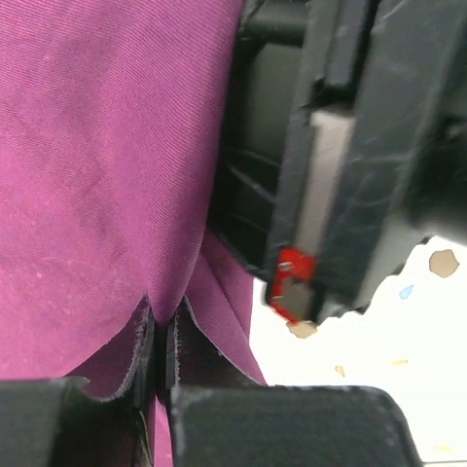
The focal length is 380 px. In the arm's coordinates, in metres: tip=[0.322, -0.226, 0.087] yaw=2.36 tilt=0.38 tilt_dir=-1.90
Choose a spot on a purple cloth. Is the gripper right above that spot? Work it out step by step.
Purple cloth: at (45, 130)
Going straight down, the gripper lands at: (169, 294)
Error right in the image ~ -0.042 m
Error up in the image ~ 0.062 m
Image right, in the arm's axes = (cos(yaw), sin(yaw)) = (cos(2.36), sin(2.36)) = (-0.710, 0.704)
Image up, in the arm's axes = (-sin(yaw), cos(yaw)) = (-0.704, -0.710)
Move = error right * image right + error up * image up = -0.042 * (-0.710, 0.704) + 0.062 * (-0.704, -0.710) = (-0.014, -0.074) m
Target = tip + move = (0.322, -0.226) + (-0.014, -0.074) = (0.308, -0.300) m
Length of the move = sqrt((-0.014)**2 + (-0.074)**2) = 0.075 m
Lined up (within 0.02 m)? 0.075 >= 0.02, so no
